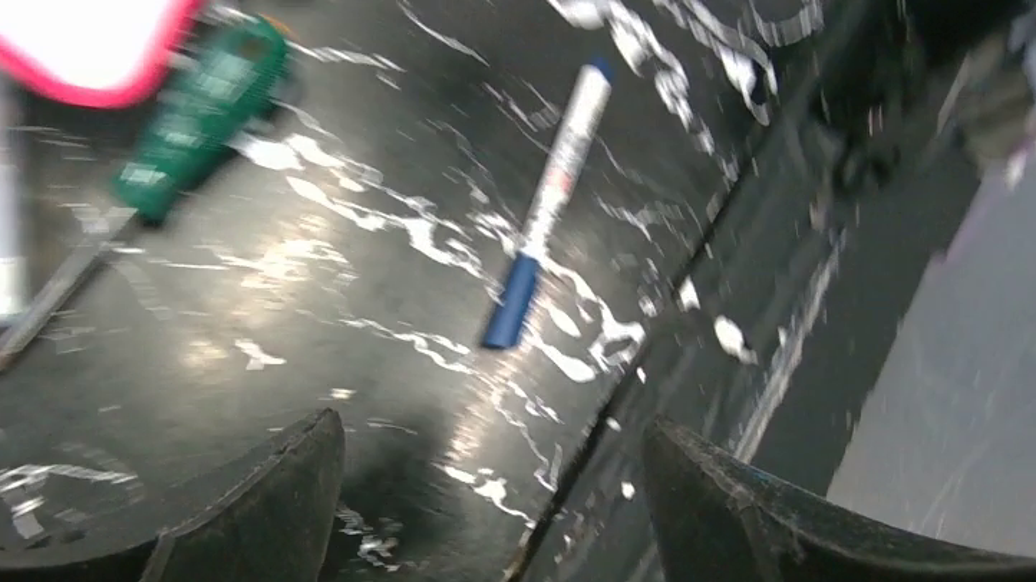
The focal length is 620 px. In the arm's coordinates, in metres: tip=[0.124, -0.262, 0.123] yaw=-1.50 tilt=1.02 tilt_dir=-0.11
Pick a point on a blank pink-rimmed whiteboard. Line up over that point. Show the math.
Blank pink-rimmed whiteboard: at (82, 49)
Where the gripper would land: (416, 423)
Gap right in the picture ≈ -0.116 m
Gap up in the picture ≈ 0.117 m
Picture right, in the arm's axes = (cos(yaw), sin(yaw)) = (cos(-1.50), sin(-1.50)) = (0.071, -0.997)
Picture up, in the arm's axes = (-sin(yaw), cos(yaw)) = (0.997, 0.071)
Move = gap right × picture right + gap up × picture up = -0.116 × (0.071, -0.997) + 0.117 × (0.997, 0.071) = (0.108, 0.124) m
Goal = tip + move = (0.124, -0.262) + (0.108, 0.124) = (0.232, -0.138) m
Distance to move = √(0.108² + 0.124²) = 0.164 m
Lined up already (within 0.02 m)? 0.164 ≥ 0.02, so no
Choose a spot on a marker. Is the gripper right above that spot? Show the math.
Marker: at (593, 86)
Where the gripper would land: (416, 423)
Gap right in the picture ≈ 0.078 m
Gap up in the picture ≈ 0.157 m
Picture right, in the arm's axes = (cos(yaw), sin(yaw)) = (cos(-1.50), sin(-1.50)) = (0.071, -0.997)
Picture up, in the arm's axes = (-sin(yaw), cos(yaw)) = (0.997, 0.071)
Move = gap right × picture right + gap up × picture up = 0.078 × (0.071, -0.997) + 0.157 × (0.997, 0.071) = (0.162, -0.067) m
Goal = tip + move = (0.124, -0.262) + (0.162, -0.067) = (0.286, -0.329) m
Distance to move = √(0.162² + (-0.067)²) = 0.175 m
Lined up (within 0.02 m)? 0.175 ≥ 0.02, so no
